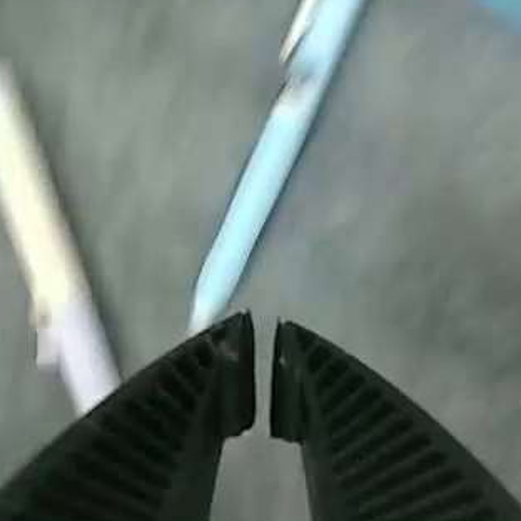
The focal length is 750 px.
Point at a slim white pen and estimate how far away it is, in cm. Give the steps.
Pixel: (74, 343)
Opposite edges: (13, 244), (65, 225)
Size in the image = sqrt((65 - 13)**2 + (244 - 225)**2) = 55 px
Real size ~ 1.5 cm
Depth = focal length * real size / size in the image = 750 * 1.5 / 55 = 20.5 cm
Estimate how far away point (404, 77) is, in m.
0.22
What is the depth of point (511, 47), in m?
0.22
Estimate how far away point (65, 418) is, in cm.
21.6
